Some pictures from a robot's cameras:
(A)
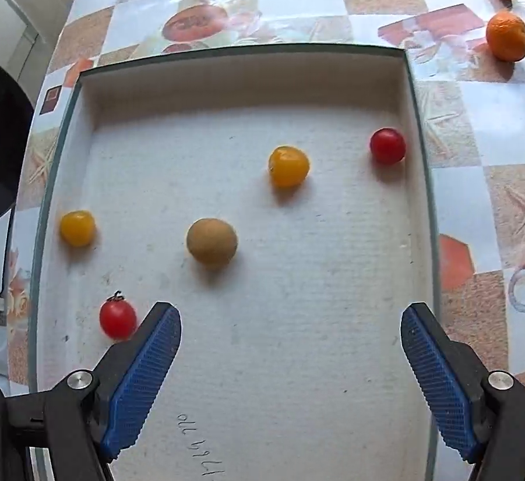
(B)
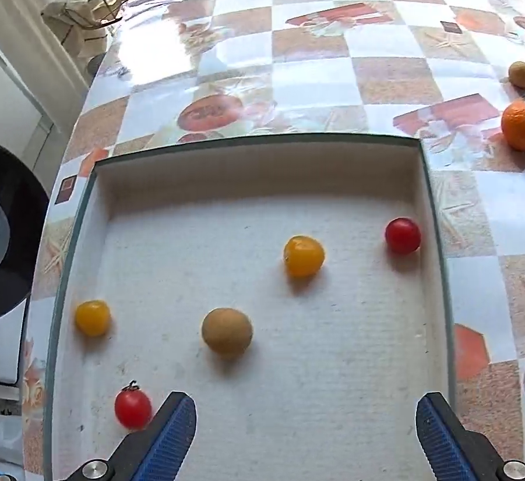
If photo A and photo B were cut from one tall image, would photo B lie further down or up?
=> Up
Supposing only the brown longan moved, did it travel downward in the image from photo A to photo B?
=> Yes
